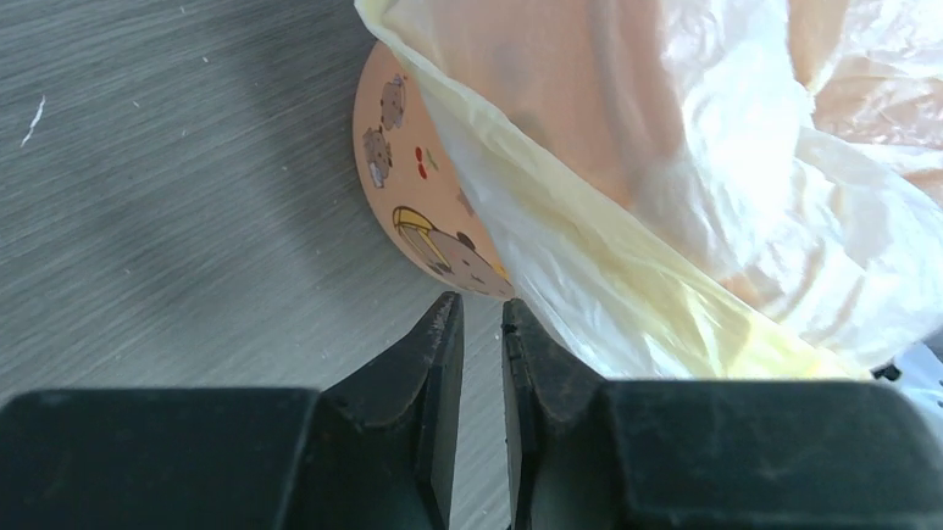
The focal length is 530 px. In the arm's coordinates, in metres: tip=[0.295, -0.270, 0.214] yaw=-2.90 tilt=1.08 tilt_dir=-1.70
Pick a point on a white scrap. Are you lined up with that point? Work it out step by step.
White scrap: at (34, 122)
Spot straight below the gripper: (296, 296)
Error right in the picture ≈ -0.124 m
Error up in the picture ≈ 0.082 m
Picture right, in the arm's axes = (cos(yaw), sin(yaw)) = (cos(-2.90), sin(-2.90)) = (-0.971, -0.239)
Picture up, in the arm's axes = (-sin(yaw), cos(yaw)) = (0.239, -0.971)
Move = error right · picture right + error up · picture up = -0.124 · (-0.971, -0.239) + 0.082 · (0.239, -0.971) = (0.140, -0.050) m
Goal = tip + move = (0.295, -0.270) + (0.140, -0.050) = (0.435, -0.320) m
Length of the move = √(0.140² + (-0.050)²) = 0.149 m
Lined up (within 0.02 m)? 0.149 ≥ 0.02, so no
